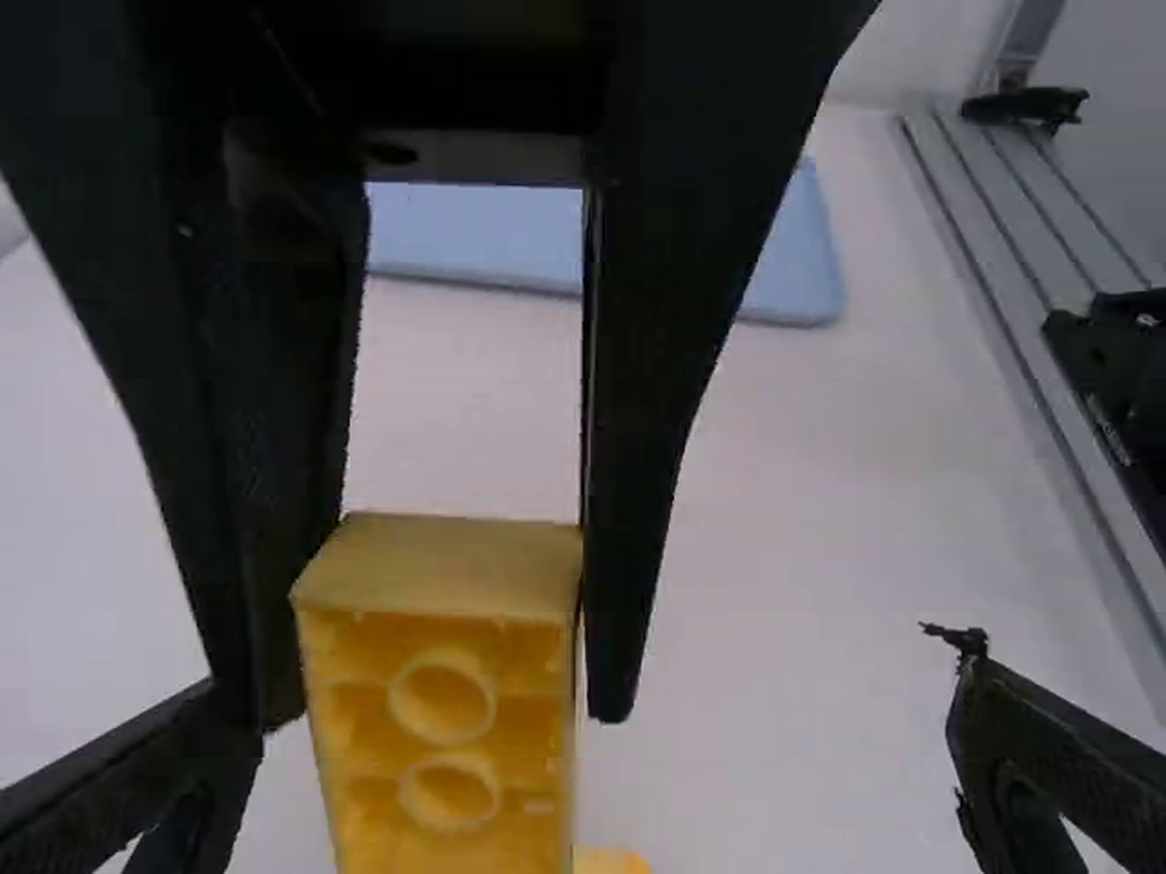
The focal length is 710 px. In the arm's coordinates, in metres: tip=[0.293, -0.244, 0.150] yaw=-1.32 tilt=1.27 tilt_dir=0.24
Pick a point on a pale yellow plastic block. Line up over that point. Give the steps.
Pale yellow plastic block: pixel (434, 619)
Where the gripper would land: (602, 702)
Gap right in the image ≈ -0.018 m
Gap up in the image ≈ -0.003 m
Image right, in the arm's axes = (cos(yaw), sin(yaw)) = (cos(-1.32), sin(-1.32)) = (0.248, -0.969)
Image up, in the arm's axes = (-sin(yaw), cos(yaw)) = (0.969, 0.248)
Move = gap right * image right + gap up * image up = -0.018 * (0.248, -0.969) + (-0.003) * (0.969, 0.248) = (-0.007, 0.017) m
New position = tip + move = (0.293, -0.244) + (-0.007, 0.017) = (0.286, -0.227) m
Length of the move = sqrt((-0.007)^2 + 0.017^2) = 0.018 m
Lined up already (within 0.02 m)? 0.018 < 0.02, so yes
